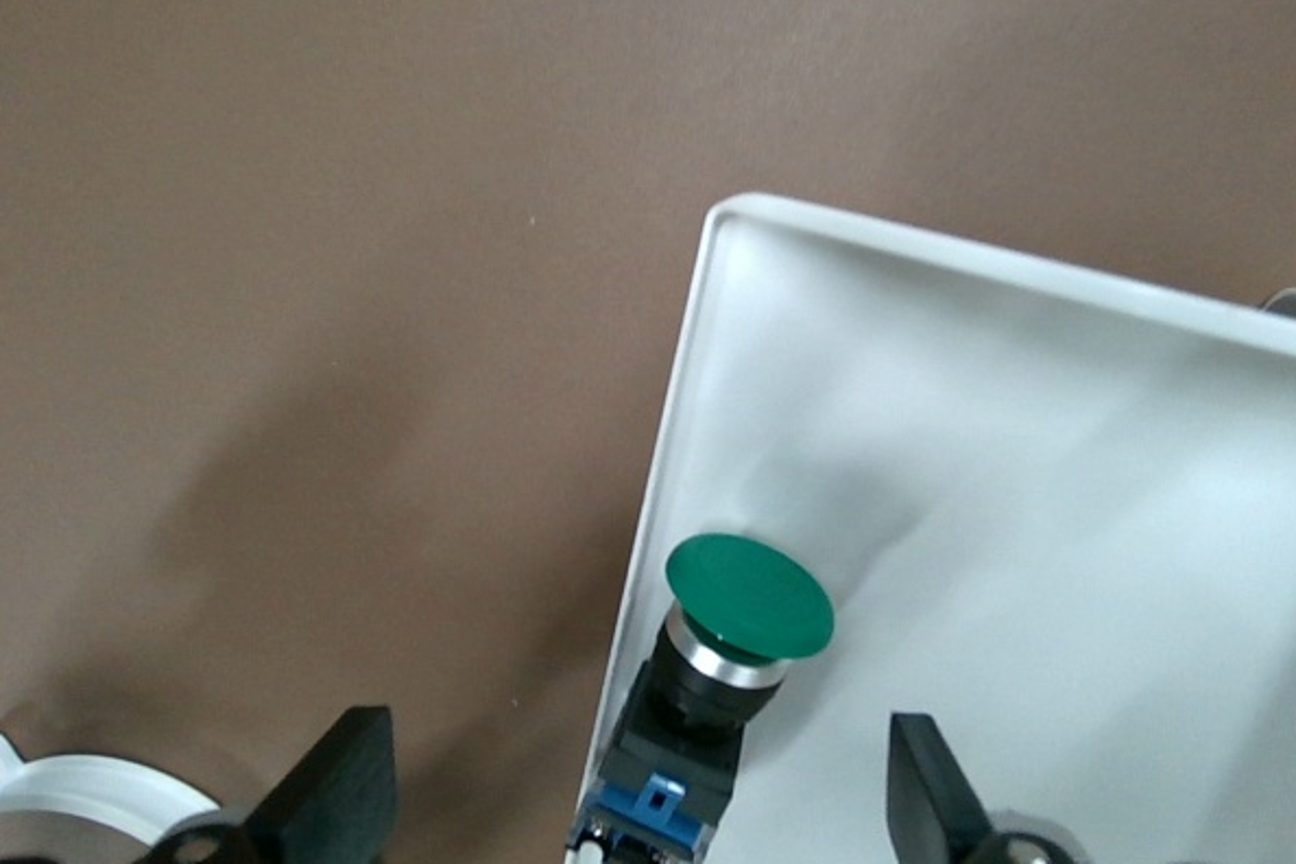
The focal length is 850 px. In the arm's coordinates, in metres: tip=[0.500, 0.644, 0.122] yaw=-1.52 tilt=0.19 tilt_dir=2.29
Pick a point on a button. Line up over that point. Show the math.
Button: at (710, 718)
Going straight down, the gripper lands at: (671, 667)
Error right in the image: about 0.008 m
Error up in the image: about -0.013 m
Image right, in the arm's axes = (cos(yaw), sin(yaw)) = (cos(-1.52), sin(-1.52)) = (0.051, -0.999)
Image up, in the arm's axes = (-sin(yaw), cos(yaw)) = (0.999, 0.051)
Move = error right * image right + error up * image up = 0.008 * (0.051, -0.999) + (-0.013) * (0.999, 0.051) = (-0.013, -0.009) m
Target = tip + move = (0.500, 0.644) + (-0.013, -0.009) = (0.487, 0.635) m
Length of the move = sqrt((-0.013)^2 + (-0.009)^2) = 0.016 m
Lined up to begin with (within 0.02 m)? 0.016 < 0.02, so yes
